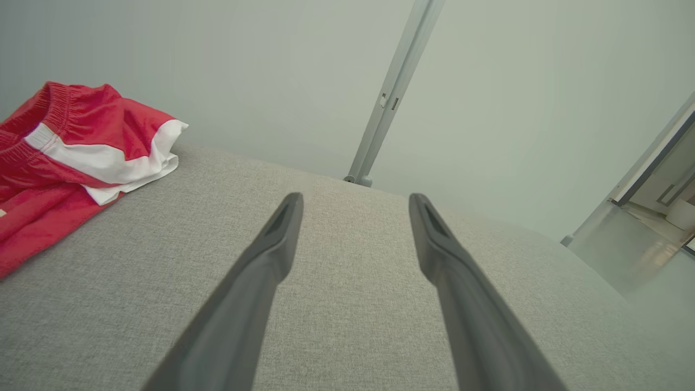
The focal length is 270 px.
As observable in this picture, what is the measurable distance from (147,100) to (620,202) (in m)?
5.256

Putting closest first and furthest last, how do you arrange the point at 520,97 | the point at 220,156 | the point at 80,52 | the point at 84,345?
1. the point at 84,345
2. the point at 220,156
3. the point at 80,52
4. the point at 520,97

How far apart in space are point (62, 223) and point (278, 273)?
275mm

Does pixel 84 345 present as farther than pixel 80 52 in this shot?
No

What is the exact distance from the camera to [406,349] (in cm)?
24.4

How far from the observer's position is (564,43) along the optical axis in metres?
0.721

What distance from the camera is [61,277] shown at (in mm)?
194

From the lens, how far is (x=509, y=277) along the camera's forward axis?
0.402m

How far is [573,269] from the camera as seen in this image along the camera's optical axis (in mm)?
522

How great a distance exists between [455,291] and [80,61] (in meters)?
0.921

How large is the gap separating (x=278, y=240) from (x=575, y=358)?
0.424 m

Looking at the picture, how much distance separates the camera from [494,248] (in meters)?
0.464

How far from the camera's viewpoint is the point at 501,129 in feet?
2.736

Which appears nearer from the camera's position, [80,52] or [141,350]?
[141,350]

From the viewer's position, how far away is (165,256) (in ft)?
0.790

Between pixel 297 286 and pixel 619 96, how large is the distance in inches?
44.88

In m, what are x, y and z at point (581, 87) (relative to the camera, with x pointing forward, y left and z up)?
(0.789, -0.712, 0.301)

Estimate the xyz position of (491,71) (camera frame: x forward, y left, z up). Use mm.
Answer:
(741, -400, 320)

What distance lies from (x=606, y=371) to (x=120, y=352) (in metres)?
0.515

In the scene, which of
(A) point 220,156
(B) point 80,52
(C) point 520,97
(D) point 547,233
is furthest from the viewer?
(D) point 547,233

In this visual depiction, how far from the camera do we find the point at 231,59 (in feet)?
2.114

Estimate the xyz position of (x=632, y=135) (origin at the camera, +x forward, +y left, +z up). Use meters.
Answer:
(0.891, -0.995, 0.174)
